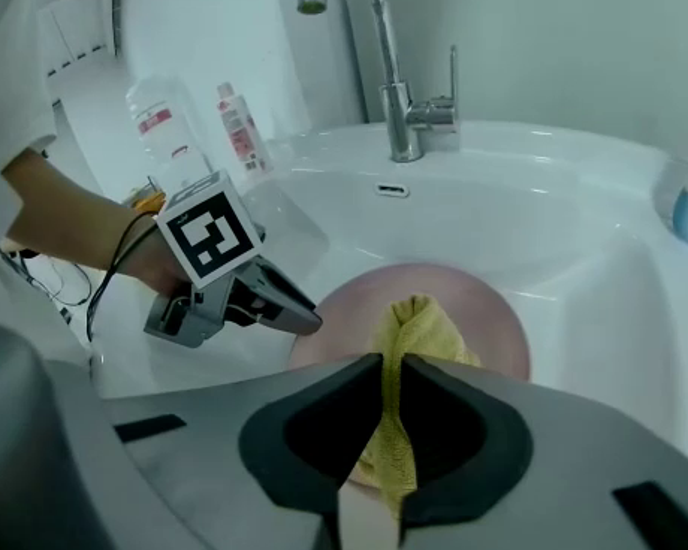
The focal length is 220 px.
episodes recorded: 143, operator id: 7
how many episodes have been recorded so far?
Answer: 143 episodes have been recorded so far.
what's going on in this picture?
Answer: a gripper is holding a yellow cloth over a pink plate in a white sink, while a person's hand works a second gripper with a black and white marker cube on it.
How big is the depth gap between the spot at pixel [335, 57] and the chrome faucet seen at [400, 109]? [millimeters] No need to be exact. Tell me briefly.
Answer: It's 155 millimetres deeper.
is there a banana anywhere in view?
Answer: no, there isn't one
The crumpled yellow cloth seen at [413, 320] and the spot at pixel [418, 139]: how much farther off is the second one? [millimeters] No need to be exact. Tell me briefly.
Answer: 140 millimetres, approximately.
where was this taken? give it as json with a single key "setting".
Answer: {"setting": "white sink basin"}
